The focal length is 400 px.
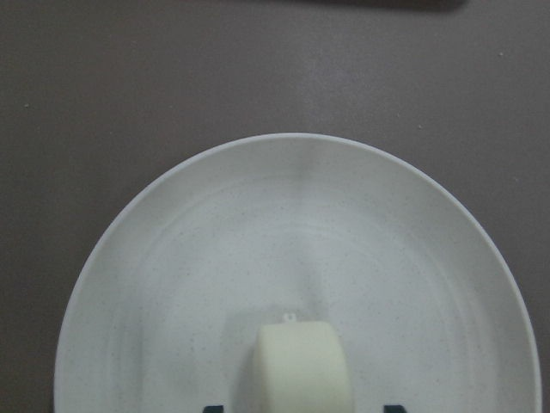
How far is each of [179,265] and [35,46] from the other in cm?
15.9

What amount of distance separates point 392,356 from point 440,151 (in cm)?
12.1

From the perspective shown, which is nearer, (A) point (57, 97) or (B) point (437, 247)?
(B) point (437, 247)

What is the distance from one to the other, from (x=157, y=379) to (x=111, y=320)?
33 millimetres

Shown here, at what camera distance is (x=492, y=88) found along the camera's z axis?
0.257 metres

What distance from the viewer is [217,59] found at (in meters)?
0.243

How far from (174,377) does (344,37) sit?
0.727ft

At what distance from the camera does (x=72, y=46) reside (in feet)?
0.772

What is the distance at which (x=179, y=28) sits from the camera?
0.247 meters

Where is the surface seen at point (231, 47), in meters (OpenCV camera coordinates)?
(-0.027, -0.099, 0.247)

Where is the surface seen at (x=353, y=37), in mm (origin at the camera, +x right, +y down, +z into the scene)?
(51, -111, 260)

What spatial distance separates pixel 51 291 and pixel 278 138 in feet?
0.426

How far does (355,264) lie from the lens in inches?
8.01

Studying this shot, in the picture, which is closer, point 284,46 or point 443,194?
point 443,194

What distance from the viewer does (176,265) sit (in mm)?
192

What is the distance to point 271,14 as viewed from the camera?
259 millimetres

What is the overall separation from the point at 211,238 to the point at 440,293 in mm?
117

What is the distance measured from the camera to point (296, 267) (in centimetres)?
20.0

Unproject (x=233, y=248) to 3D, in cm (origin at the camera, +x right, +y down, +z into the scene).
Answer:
(-2.1, 2.0, 20.0)

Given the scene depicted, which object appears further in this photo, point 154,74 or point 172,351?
point 154,74

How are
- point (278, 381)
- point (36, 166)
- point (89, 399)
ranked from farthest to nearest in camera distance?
point (36, 166), point (89, 399), point (278, 381)

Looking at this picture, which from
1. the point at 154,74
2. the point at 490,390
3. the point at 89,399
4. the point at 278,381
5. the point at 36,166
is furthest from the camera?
the point at 154,74

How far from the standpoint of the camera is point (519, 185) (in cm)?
23.4
